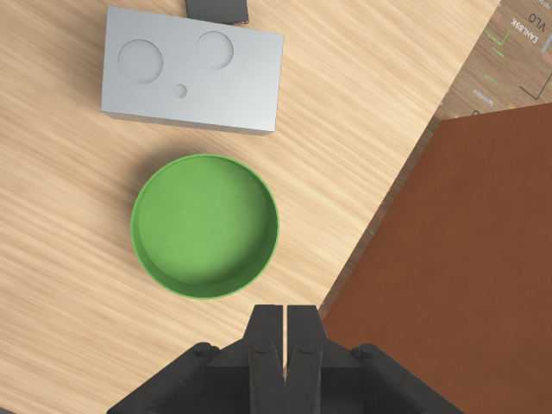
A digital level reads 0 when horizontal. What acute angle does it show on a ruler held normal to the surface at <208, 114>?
90 deg.
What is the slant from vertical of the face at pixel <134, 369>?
90 deg.
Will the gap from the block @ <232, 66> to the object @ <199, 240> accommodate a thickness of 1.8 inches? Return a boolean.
False
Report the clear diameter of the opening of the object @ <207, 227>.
4.7 inches.
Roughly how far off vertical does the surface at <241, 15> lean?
90 deg.
